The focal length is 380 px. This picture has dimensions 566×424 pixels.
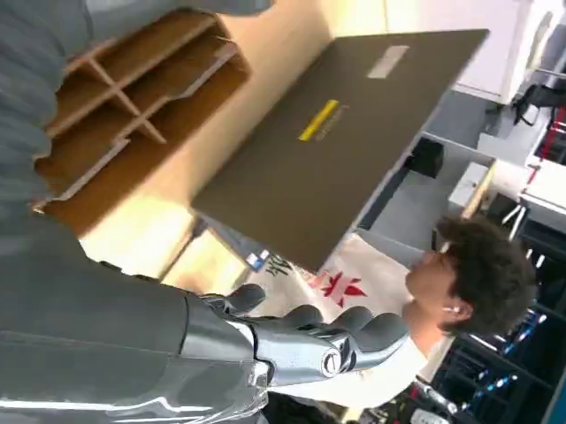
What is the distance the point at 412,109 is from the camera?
0.404 m

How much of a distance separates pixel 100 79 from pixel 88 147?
4.8 cm

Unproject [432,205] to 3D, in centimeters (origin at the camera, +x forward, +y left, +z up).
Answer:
(279.0, -111.6, 5.0)

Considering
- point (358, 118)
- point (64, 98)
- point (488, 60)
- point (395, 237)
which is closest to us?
point (64, 98)

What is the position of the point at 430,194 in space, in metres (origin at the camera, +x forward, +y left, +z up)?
(2.825, -1.116, 0.131)

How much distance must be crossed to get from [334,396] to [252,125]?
550 mm

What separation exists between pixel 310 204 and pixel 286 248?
5.5 centimetres

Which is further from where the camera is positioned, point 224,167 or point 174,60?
point 224,167

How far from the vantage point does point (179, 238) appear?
1.772ft

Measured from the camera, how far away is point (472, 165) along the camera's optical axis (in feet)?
8.611

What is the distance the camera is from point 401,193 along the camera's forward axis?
117.29 inches

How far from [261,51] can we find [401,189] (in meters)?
2.679

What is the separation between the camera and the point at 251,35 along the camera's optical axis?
0.478 metres

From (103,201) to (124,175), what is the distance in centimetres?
2.5

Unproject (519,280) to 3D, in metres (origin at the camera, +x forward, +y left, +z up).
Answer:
(0.684, -0.444, -0.129)

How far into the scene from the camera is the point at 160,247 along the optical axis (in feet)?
1.710

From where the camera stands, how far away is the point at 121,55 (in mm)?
299

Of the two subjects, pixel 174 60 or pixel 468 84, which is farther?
pixel 468 84

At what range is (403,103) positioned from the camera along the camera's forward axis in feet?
1.372

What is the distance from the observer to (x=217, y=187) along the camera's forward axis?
0.512 metres

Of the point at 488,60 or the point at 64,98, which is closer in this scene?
the point at 64,98

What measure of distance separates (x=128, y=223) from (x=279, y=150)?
201 millimetres

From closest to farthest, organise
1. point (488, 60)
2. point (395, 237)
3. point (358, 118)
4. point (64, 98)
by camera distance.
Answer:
1. point (64, 98)
2. point (358, 118)
3. point (488, 60)
4. point (395, 237)
